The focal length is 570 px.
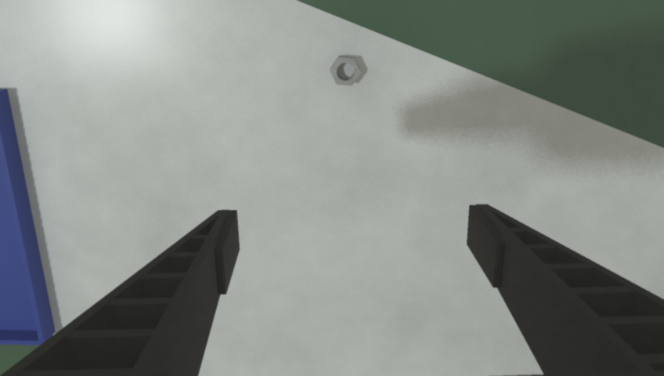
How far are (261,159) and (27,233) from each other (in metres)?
0.131

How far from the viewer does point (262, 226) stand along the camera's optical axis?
307mm

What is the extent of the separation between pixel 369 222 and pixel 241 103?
91 mm

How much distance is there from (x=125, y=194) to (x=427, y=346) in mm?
188

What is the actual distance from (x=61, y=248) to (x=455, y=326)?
8.79 inches

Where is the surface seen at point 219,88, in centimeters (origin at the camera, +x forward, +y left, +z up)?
(28.1, 5.5, 4.9)

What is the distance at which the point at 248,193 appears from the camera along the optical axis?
0.300 m

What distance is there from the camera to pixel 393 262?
31.2cm

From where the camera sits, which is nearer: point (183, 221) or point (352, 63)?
point (352, 63)

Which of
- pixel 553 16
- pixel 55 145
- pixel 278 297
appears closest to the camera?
pixel 553 16

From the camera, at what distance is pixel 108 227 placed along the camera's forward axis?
309 mm

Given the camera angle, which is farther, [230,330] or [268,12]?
[230,330]

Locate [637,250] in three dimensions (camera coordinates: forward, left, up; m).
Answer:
(0.306, -0.163, -0.033)

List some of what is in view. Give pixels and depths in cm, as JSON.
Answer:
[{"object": "nut", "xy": [348, 80], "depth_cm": 27.1}]

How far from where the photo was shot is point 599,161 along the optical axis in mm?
289

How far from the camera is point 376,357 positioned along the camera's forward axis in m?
0.335

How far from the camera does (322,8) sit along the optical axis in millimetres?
266

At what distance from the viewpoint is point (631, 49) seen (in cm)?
26.9
